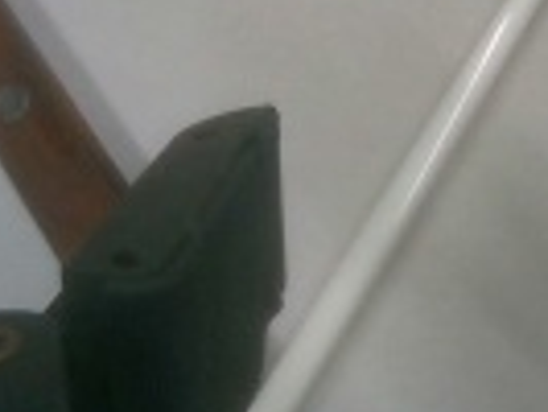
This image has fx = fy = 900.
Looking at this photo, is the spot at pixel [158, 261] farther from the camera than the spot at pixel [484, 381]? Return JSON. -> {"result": false}
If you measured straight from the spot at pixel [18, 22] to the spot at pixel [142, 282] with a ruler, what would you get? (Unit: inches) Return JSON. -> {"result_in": 4.2}
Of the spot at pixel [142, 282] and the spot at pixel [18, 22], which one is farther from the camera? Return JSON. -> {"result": "spot at pixel [18, 22]"}
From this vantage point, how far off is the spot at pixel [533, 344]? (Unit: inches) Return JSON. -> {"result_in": 5.6}
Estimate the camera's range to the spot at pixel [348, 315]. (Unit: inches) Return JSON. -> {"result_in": 5.9}
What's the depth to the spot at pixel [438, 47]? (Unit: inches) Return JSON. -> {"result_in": 6.1}
